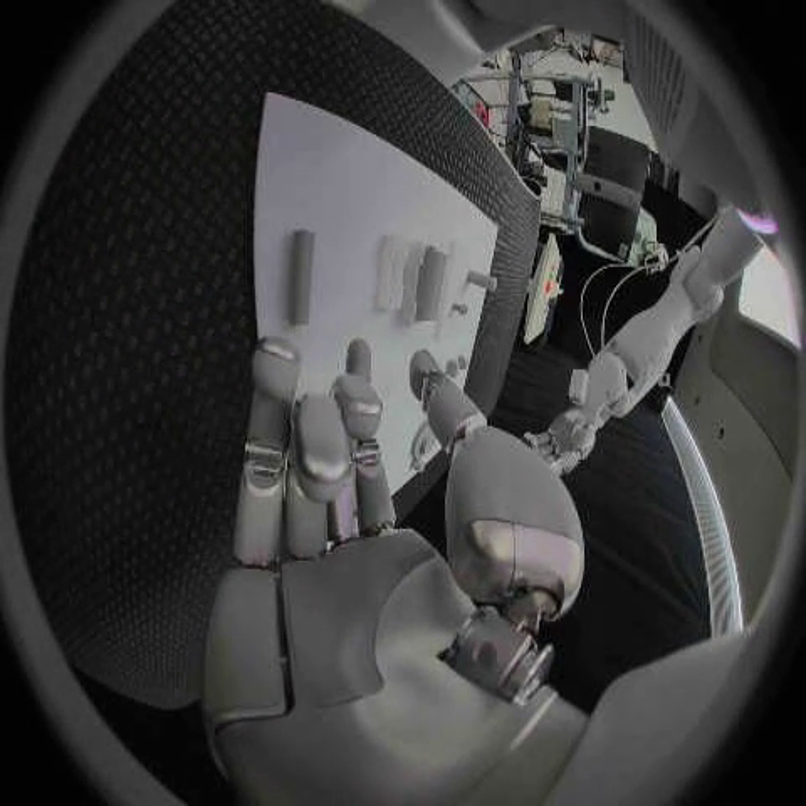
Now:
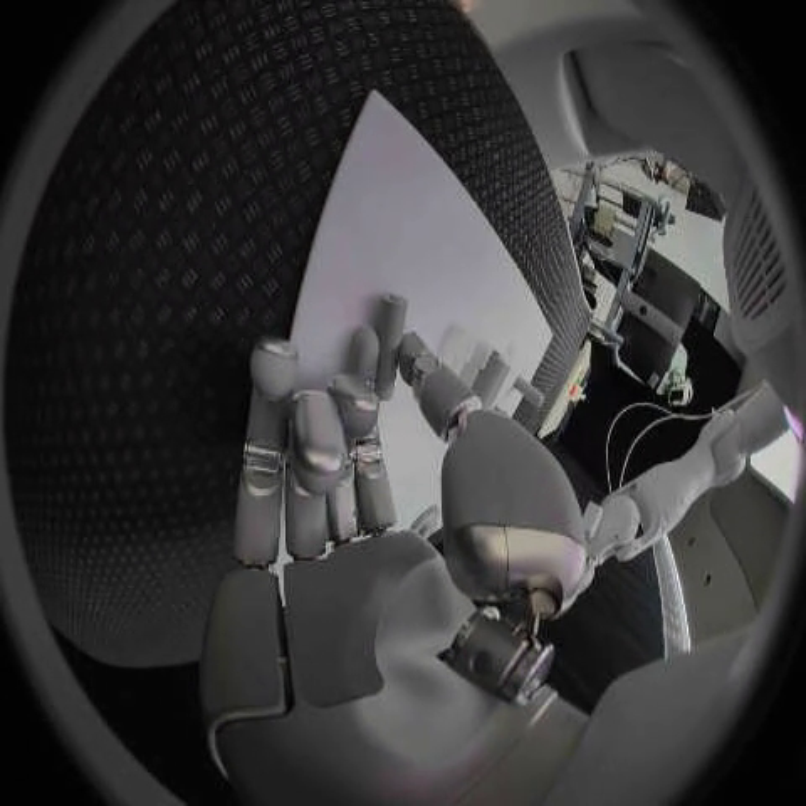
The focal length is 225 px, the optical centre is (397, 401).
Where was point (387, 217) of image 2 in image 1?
[313, 175]
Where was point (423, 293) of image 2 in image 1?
[357, 219]
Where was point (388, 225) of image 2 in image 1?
[316, 180]
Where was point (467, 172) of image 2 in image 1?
[367, 118]
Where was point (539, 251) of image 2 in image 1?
[458, 156]
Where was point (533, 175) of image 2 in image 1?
[430, 96]
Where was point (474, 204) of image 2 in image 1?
[380, 139]
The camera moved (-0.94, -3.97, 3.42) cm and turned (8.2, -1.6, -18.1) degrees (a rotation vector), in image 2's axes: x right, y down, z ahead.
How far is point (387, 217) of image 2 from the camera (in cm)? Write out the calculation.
In image 1: (313, 175)
Lens distortion: too large to triangulate
Estimated depth ≈ 9.4 cm
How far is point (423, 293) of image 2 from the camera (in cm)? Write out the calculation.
In image 1: (357, 219)
Lens distortion: too large to triangulate
Estimated depth ≈ 12.9 cm
